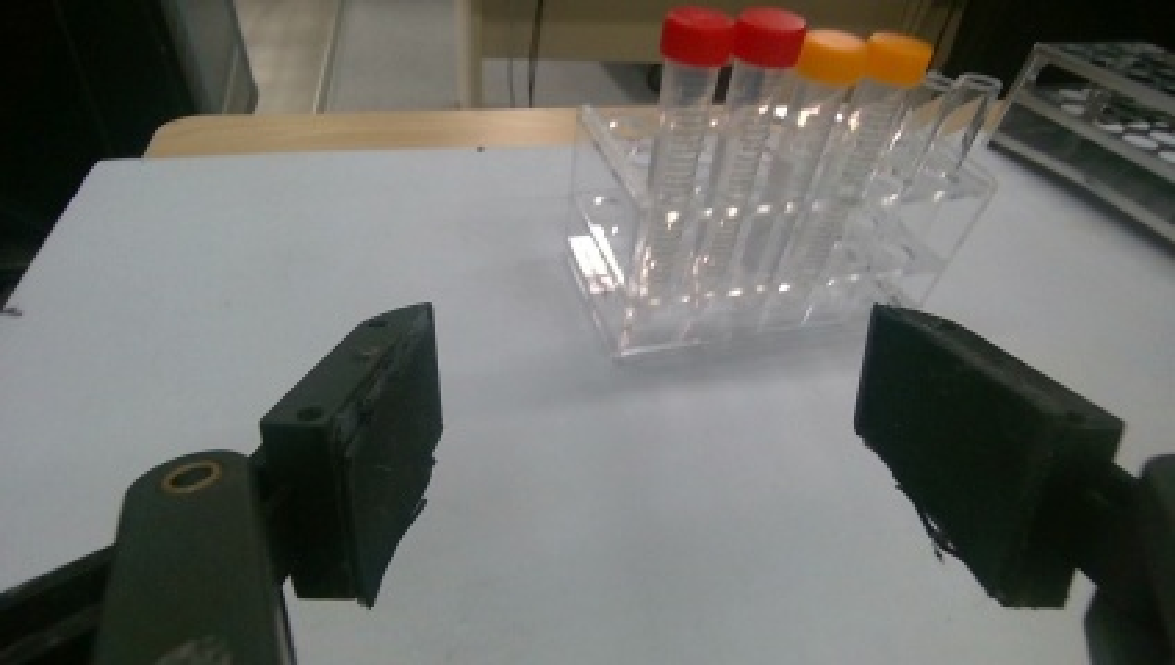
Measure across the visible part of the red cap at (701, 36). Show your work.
Actual span ≈ 2.1 cm
Edge pixels: (662, 30), (730, 41)
Span in pixels = √((730 - 662)² + (41 - 30)²) = 69 px
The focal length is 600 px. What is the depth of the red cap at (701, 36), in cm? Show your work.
Depth = focal length · actual span / span in pixels = 600 · 2.1 / 69 = 18.3 cm
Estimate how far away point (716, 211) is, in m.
0.209
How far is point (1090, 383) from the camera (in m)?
0.265
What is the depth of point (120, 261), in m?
0.260
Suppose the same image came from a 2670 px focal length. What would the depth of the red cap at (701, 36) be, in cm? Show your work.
Depth = focal length · actual span / span in pixels = 2670 · 2.1 / 69 = 81.3 cm
